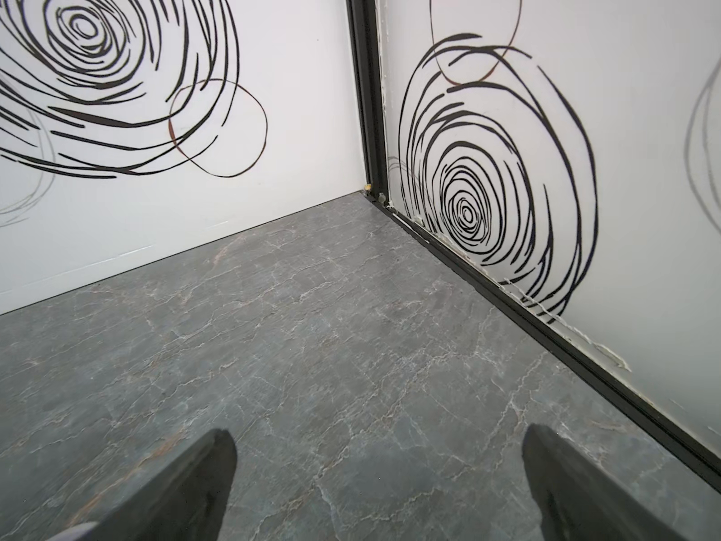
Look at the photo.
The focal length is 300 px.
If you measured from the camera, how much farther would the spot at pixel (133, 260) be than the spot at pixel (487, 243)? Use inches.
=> 4.0in
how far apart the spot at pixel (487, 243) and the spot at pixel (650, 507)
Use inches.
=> 9.7in
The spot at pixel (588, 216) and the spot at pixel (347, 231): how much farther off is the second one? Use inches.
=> 7.2in
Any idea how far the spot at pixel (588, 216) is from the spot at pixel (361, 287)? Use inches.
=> 8.3in
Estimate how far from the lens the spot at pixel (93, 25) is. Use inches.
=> 13.2in
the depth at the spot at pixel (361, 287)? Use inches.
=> 12.8in
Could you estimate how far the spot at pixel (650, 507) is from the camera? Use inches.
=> 6.1in
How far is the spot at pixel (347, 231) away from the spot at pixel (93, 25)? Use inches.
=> 13.3in
